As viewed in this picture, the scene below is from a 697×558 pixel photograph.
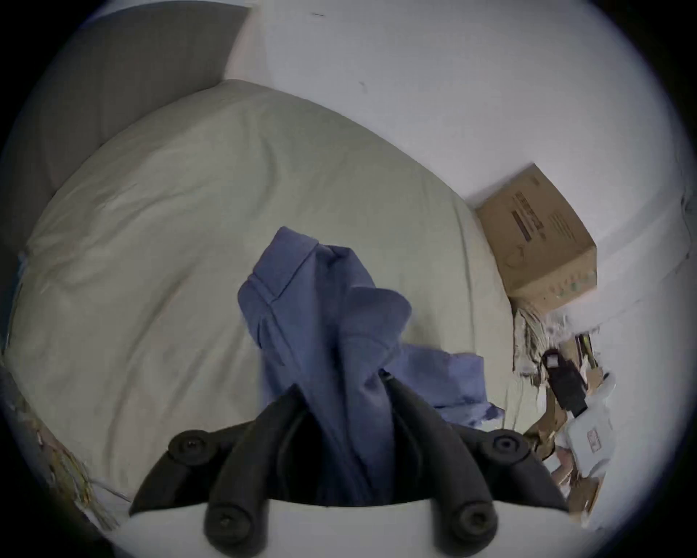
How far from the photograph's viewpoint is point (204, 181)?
27.4cm

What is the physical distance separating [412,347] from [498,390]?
39.3cm

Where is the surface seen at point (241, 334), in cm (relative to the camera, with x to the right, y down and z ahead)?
(-12.9, 6.6, 22.2)

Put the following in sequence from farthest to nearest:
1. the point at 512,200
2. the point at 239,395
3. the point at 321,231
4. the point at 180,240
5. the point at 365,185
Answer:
the point at 512,200, the point at 365,185, the point at 321,231, the point at 180,240, the point at 239,395

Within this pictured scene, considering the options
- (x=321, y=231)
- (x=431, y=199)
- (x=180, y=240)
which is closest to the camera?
(x=180, y=240)

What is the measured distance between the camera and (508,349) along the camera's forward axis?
565mm

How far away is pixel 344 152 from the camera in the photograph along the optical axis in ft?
1.779

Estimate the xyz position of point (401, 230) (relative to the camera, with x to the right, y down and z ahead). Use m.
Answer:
(0.129, -0.122, 0.489)

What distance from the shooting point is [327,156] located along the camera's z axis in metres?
0.485

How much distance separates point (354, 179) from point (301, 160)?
14.4 cm

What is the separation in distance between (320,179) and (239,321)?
1.131 ft

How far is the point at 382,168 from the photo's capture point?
618 mm

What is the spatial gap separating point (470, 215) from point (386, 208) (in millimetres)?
714

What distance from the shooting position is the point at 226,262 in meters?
0.247

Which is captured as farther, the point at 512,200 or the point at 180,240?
the point at 512,200

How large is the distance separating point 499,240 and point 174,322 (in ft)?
3.947

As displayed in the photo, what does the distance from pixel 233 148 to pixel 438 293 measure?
0.567 meters

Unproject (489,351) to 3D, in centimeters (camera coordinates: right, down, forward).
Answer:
(40.9, 20.6, 48.6)

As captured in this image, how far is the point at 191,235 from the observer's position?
23.2 cm

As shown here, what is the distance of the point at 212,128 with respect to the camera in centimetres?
33.6

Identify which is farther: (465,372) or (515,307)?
(515,307)

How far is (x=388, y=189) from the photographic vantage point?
561 millimetres

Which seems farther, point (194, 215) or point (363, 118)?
point (363, 118)
